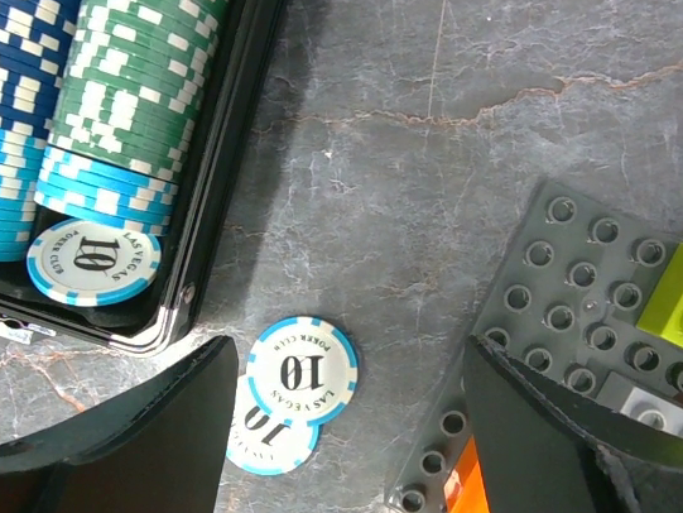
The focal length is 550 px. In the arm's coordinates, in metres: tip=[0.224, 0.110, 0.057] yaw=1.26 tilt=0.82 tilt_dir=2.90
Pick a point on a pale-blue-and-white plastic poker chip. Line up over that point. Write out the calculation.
Pale-blue-and-white plastic poker chip: at (303, 356)
Going straight down, the gripper lands at: (361, 321)
Offset right in the picture ≈ -0.020 m
Offset up in the picture ≈ -0.013 m
Picture right, in the arm's axes = (cos(yaw), sin(yaw)) = (cos(1.26), sin(1.26)) = (0.306, 0.952)
Picture up, in the arm's axes = (-sin(yaw), cos(yaw)) = (-0.952, 0.306)
Move = offset right × picture right + offset up × picture up = -0.020 × (0.306, 0.952) + (-0.013) × (-0.952, 0.306) = (0.006, -0.023) m
New position = tip + move = (0.224, 0.110) + (0.006, -0.023) = (0.230, 0.087) m
Distance to move = √(0.006² + (-0.023)²) = 0.024 m
Lined up before moving (within 0.02 m)? 0.024 ≥ 0.02, so no
